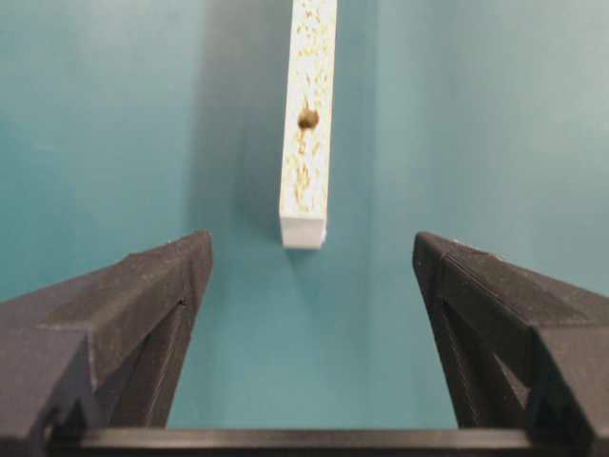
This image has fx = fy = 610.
Q1. What's farther from the viewpoint: the board at (x=309, y=124) or point (x=170, y=196)?
A1. Point (x=170, y=196) is further.

Q2. I need to know if point (x=17, y=203) is closer than 12 cm to the camera.
A2. Nope

Q3. how far away is point (x=227, y=249) from the camera in this shot
A3. Depth: 26 cm.

Q4. Please tell me whether point (x=241, y=62) or point (x=122, y=391) is farther from the camera.
A4. Point (x=241, y=62) is further away.

